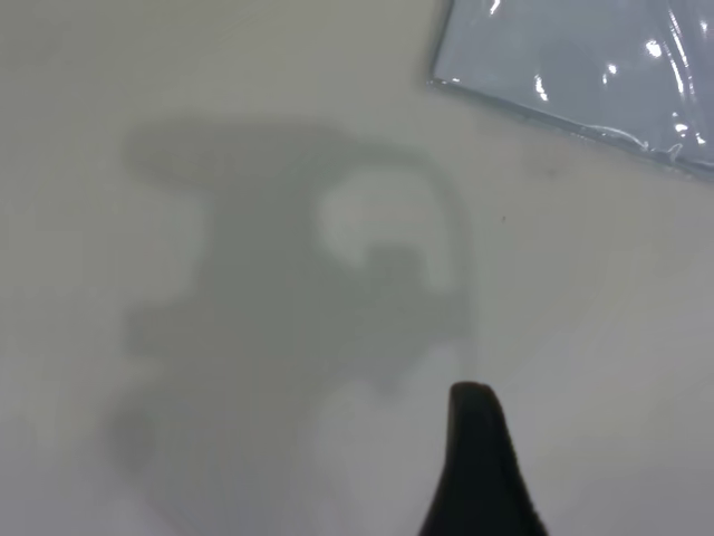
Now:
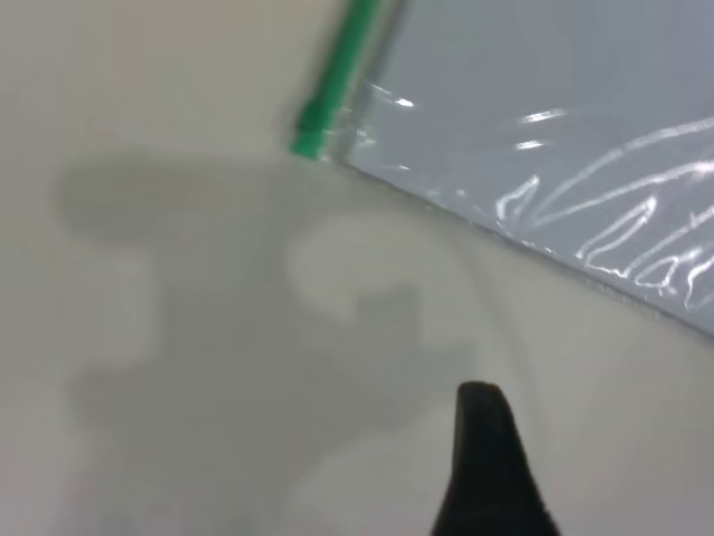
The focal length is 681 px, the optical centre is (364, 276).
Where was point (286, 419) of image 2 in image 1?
[294, 380]
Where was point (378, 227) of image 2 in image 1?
[428, 261]
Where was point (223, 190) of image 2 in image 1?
[323, 184]
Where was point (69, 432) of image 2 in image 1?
[129, 319]
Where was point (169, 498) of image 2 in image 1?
[180, 403]
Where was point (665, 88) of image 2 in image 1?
[698, 247]
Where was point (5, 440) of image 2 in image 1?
[79, 304]
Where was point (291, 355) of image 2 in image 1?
[320, 332]
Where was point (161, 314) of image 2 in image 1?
[236, 258]
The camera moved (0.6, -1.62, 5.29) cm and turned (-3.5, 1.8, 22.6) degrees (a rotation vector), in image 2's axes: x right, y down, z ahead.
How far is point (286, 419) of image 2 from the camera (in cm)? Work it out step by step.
Match in image 1: (294, 380)
Lens distortion: small
With the camera's turn undone = (294, 380) rotated by (3.5, -1.8, -22.6) degrees = (311, 362)
Shift in y = 362 − 419 = -57 px
Pixels from centre = 362 − 276 = 86 px
Depth = (focal length × move down − pixels from centre × move ahead) / shift = (681 × (-1.62) − 86 × 5.29) / (-57) = (-1103.22 − 454.94) / (-57) = -1558.16 / (-57) = 27.3 cm
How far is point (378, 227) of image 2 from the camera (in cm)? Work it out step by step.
Match in image 1: (428, 261)
Lens distortion: small
With the camera's turn undone = (428, 261) rotated by (3.5, -1.8, -22.6) degrees = (388, 201)
Shift in y = 201 − 227 = -26 px
Pixels from centre = 201 − 276 = -75 px
Depth = (focal length × move down − pixels from centre × move ahead) / shift = (681 × (-1.62) − (-75) × 5.29) / (-26) = (-1103.22 − (-396.75)) / (-26) = -706.47 / (-26) = 27.2 cm
